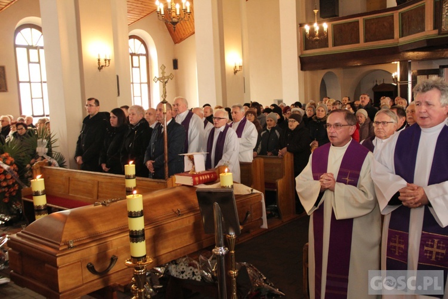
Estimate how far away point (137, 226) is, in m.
2.240
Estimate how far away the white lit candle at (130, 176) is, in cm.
337.3
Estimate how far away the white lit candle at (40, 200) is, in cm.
295.7
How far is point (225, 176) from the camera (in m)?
2.916
